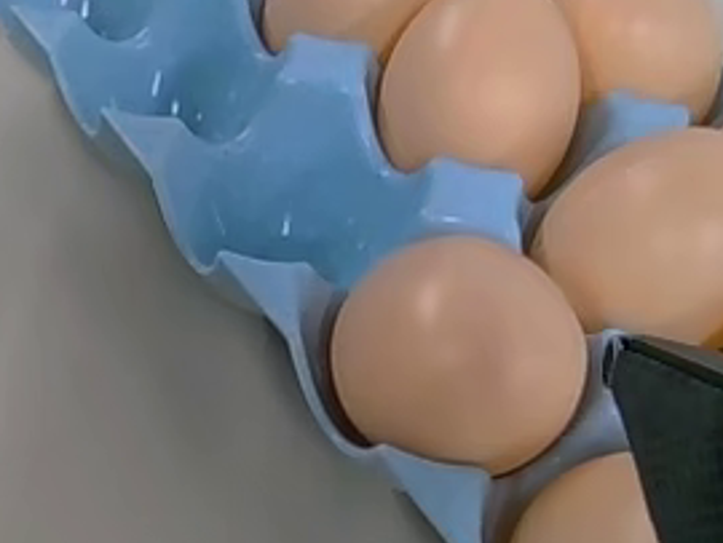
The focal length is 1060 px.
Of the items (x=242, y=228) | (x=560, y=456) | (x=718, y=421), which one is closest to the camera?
(x=718, y=421)

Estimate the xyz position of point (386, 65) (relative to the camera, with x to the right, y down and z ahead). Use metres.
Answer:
(0.005, -0.044, 0.232)

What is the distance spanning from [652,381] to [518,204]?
103 millimetres

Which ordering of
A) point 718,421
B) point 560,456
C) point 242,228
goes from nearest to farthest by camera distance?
point 718,421 → point 560,456 → point 242,228

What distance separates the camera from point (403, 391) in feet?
0.550

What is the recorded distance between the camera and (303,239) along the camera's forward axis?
21.7cm

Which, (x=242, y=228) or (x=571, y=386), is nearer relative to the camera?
(x=571, y=386)

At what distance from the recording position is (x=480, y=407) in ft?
0.552

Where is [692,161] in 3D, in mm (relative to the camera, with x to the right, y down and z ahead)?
(56, -19, 194)

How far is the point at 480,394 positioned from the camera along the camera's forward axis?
0.551 feet

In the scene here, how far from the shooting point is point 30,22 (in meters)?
0.224

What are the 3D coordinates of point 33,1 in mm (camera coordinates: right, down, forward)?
(-79, -66, 250)

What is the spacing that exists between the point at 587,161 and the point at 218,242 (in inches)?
2.94

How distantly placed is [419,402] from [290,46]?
0.090m

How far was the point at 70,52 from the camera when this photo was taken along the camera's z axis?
222 mm

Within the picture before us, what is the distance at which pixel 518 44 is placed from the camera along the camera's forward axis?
0.700ft

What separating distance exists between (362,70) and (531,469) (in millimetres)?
91

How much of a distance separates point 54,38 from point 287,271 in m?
0.082

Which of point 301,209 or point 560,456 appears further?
point 301,209

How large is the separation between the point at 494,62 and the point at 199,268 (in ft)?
0.228

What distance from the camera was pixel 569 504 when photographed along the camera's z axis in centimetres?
15.8

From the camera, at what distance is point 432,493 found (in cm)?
16.1

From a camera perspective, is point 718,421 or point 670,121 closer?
point 718,421
